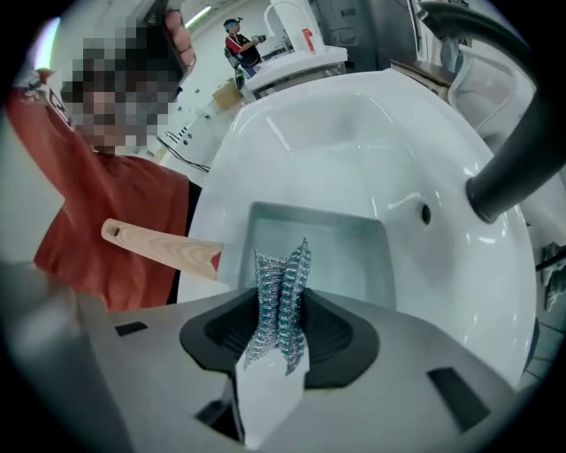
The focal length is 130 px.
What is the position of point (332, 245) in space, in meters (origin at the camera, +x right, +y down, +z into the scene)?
(0.069, 0.029, 0.189)

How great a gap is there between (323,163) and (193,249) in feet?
0.869

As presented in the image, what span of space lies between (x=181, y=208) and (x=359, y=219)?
1.128 feet

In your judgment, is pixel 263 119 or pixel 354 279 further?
pixel 263 119

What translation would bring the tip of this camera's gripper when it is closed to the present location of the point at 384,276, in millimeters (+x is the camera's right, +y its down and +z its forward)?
(145, 17, 47)

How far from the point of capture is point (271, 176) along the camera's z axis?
0.249 metres

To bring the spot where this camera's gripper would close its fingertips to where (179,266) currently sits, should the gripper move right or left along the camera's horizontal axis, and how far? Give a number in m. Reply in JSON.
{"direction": "left", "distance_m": 0.103}

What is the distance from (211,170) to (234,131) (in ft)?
0.381

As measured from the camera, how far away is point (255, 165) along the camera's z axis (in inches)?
9.38

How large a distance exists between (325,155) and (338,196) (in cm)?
10.6

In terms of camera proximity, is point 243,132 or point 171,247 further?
point 243,132

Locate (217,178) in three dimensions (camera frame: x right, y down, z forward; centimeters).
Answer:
(-11.8, -8.4, 21.4)

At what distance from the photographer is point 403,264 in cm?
14.6

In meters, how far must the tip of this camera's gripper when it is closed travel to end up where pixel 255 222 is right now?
0.101

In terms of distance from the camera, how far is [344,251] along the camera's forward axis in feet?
0.599

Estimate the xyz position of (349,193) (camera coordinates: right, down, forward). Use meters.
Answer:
(0.112, -0.057, 0.215)

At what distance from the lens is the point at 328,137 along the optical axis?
0.816ft

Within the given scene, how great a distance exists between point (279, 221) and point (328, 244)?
0.081 m

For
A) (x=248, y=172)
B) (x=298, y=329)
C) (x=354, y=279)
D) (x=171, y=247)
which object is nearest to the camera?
(x=298, y=329)

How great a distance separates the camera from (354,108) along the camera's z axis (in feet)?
0.605

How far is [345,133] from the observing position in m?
0.231

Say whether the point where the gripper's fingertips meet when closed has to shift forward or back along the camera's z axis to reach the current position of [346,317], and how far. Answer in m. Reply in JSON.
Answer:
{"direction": "back", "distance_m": 0.051}

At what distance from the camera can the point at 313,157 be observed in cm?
26.4

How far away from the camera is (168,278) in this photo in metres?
0.196

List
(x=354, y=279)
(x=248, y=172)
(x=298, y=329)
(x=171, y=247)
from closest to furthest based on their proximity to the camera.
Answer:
(x=298, y=329)
(x=171, y=247)
(x=354, y=279)
(x=248, y=172)

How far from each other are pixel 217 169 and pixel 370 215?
0.276 metres
